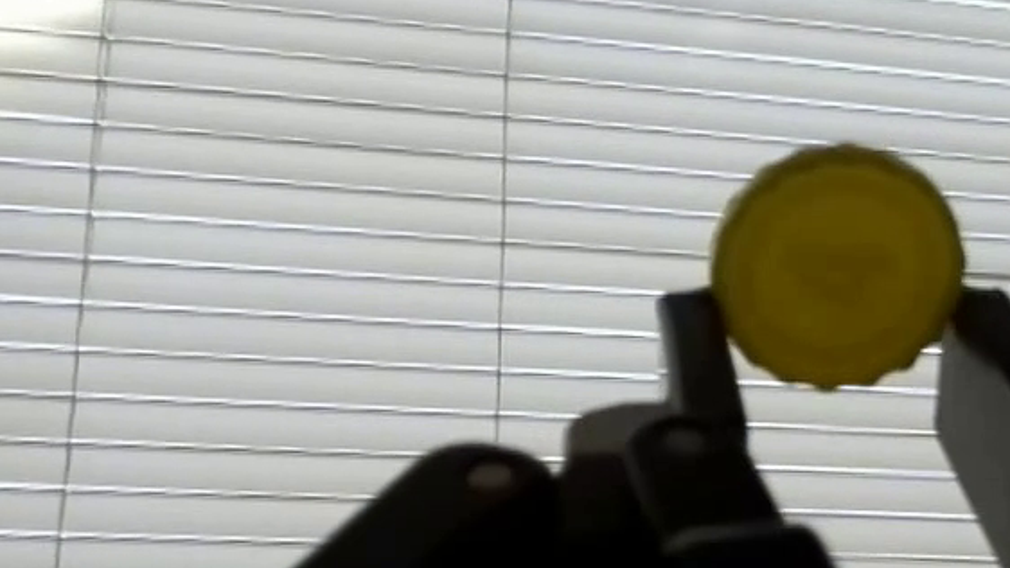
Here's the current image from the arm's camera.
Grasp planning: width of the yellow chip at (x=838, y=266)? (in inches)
The physical width of the yellow chip at (x=838, y=266) comes out to 1.2in.
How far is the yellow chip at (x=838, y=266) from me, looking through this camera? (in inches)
Relative to the camera, the yellow chip at (x=838, y=266) sits at a depth of 6.2in.
